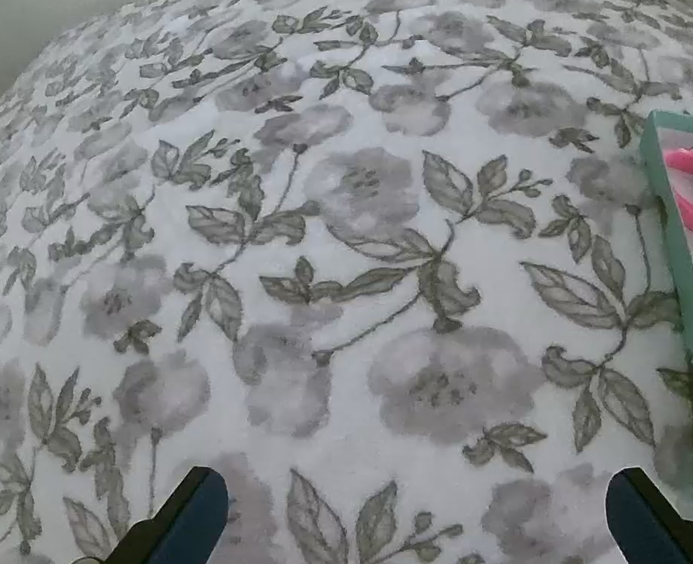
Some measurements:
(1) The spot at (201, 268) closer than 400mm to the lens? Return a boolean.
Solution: true
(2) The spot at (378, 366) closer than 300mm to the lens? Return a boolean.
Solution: true
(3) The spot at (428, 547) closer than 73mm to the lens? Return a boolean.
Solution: false
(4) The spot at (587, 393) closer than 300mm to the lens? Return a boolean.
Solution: true
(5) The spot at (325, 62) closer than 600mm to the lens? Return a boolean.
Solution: true
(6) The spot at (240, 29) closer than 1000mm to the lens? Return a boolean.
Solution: true
